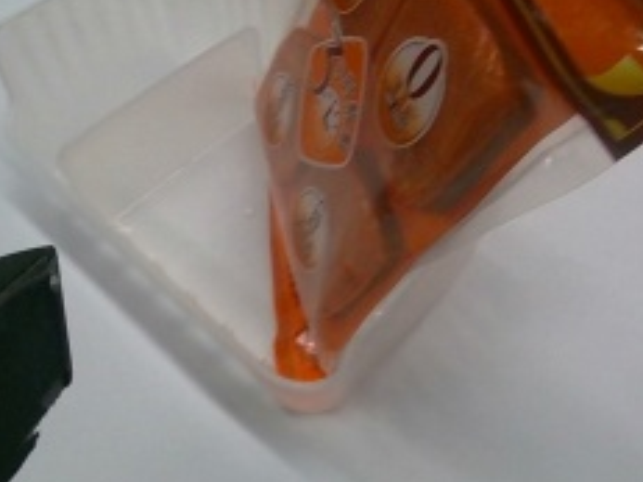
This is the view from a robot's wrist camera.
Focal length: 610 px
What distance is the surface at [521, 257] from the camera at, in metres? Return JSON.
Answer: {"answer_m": 0.309}
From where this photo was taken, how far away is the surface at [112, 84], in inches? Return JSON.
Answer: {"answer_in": 13.7}
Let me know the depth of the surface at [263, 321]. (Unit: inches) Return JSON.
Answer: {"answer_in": 11.5}
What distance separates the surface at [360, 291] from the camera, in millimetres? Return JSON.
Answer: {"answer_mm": 231}
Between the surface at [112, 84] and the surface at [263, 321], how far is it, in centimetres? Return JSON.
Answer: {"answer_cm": 16.8}
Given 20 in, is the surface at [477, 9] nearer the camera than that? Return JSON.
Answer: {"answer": true}
